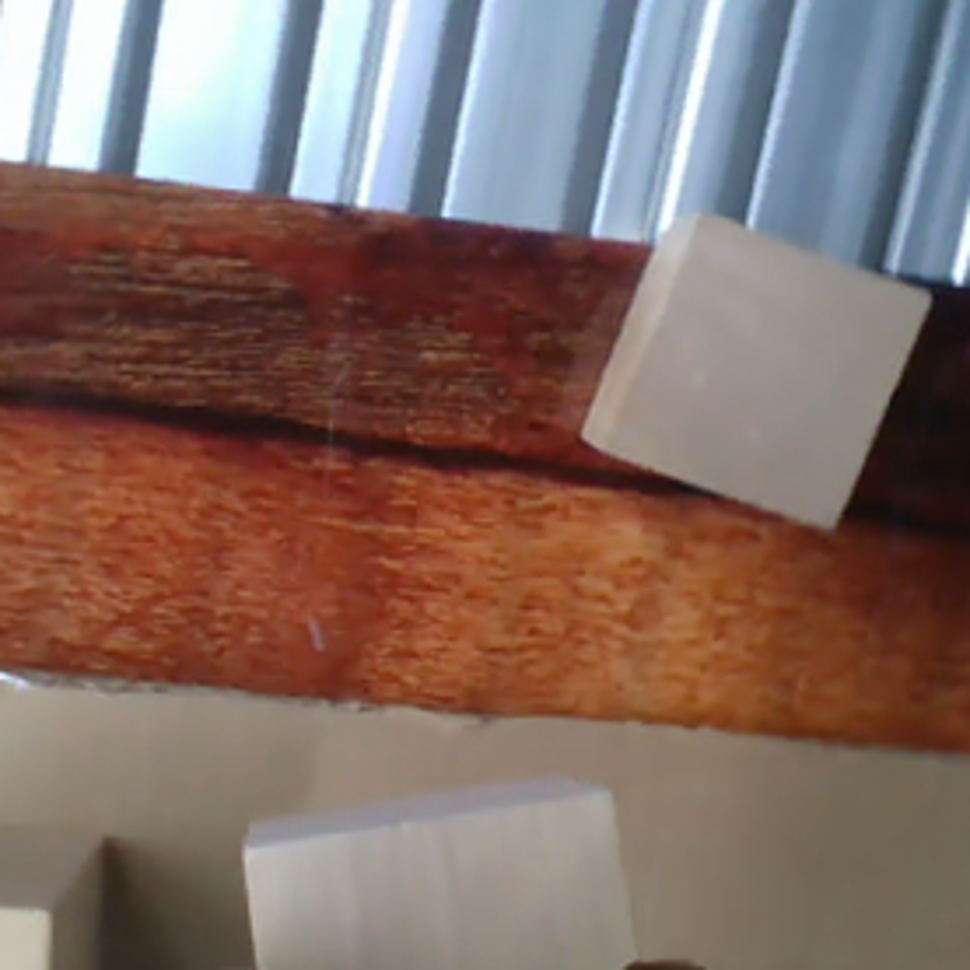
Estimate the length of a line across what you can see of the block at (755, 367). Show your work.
Real size ~ 5.8 cm
Endpoints: (709, 489), (800, 250)
Size in pixels = sqrt((800 - 709)**2 + (489 - 250)**2) = 256 px
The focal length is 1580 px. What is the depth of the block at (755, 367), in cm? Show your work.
Distance = focal length * real size / size in pixels = 1580 * 5.8 / 256 = 35.8 cm
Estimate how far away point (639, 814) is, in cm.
43.3
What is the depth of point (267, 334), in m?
0.416
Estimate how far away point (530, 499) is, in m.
0.425
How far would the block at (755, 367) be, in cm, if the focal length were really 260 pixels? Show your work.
Distance = focal length * real size / size in pixels = 260 * 5.8 / 256 = 5.9 cm
